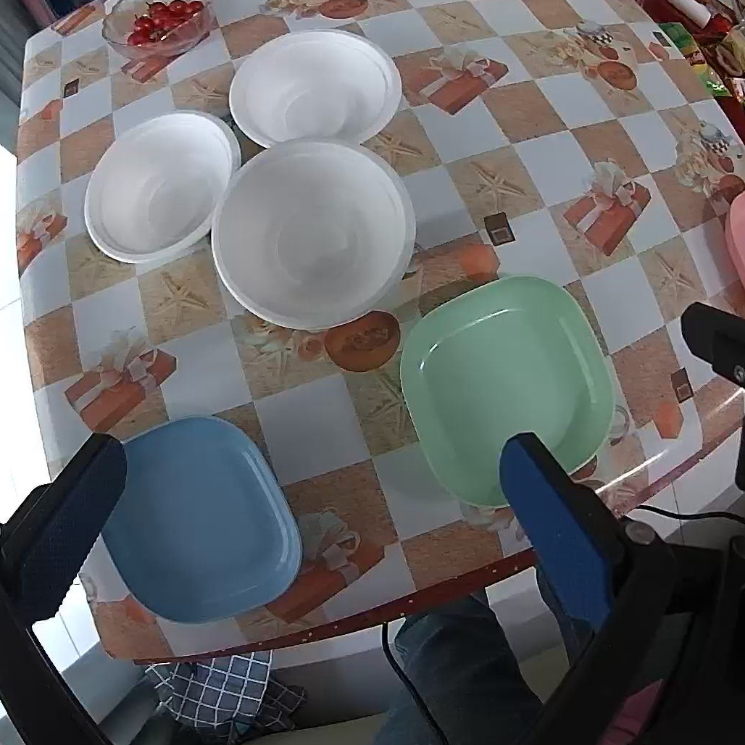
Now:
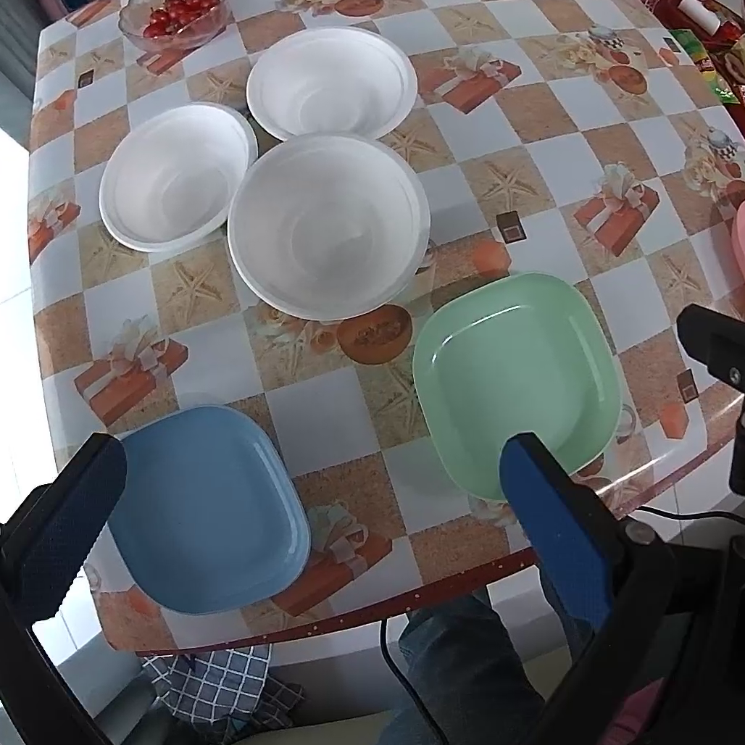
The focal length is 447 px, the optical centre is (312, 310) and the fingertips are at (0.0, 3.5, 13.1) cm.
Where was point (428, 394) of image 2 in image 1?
[416, 400]
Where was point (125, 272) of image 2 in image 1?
[112, 283]
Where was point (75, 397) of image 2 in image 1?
[66, 408]
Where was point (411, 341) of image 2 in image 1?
[399, 347]
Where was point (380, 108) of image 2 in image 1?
[365, 111]
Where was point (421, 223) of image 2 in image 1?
[407, 227]
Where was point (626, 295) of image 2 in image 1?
[618, 295]
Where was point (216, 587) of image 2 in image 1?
[209, 596]
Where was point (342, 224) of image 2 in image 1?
[328, 230]
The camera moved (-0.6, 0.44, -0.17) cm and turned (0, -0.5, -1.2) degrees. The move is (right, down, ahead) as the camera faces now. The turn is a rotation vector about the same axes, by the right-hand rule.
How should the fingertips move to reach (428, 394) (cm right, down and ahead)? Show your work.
Match in image 1: (416, 400)
Lens distortion: small
Without the rotation = (416, 400) rotated by (0, 0.5, 1.2) degrees = (418, 402)
Disparity in x = 418 - 428 = -10 px
Pixels from centre = 418 - 312 = 106 px
Depth = (focal length · move right - pixels from centre · move ahead) / disparity = (447 · (-0.6) - 106 · (-0.17)) / (-10) = (-268.2 - (-18.02)) / (-10) = -250.18 / (-10) = 25.0 cm
Right of the camera ≈ 6.7 cm
Down from the camera ≈ 4.9 cm
Offset = (right, down, depth) - fingertips = (6.7, 4.9, 25.0) - (0.0, 3.5, 13.1) = (6.7, 1.4, 11.9) cm
Between the fingers? no
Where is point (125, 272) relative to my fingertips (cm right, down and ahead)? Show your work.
Match in image 1: (112, 283)
Lens distortion: too large to triangulate
Depth by eye ≈ 31.0 cm
Right of the camera ≈ -13.9 cm
Down from the camera ≈ -2.8 cm
Offset = (right, down, depth) - fingertips = (-13.9, -2.8, 31.0) - (0.0, 3.5, 13.1) = (-13.9, -6.3, 17.9) cm
Between the fingers? no
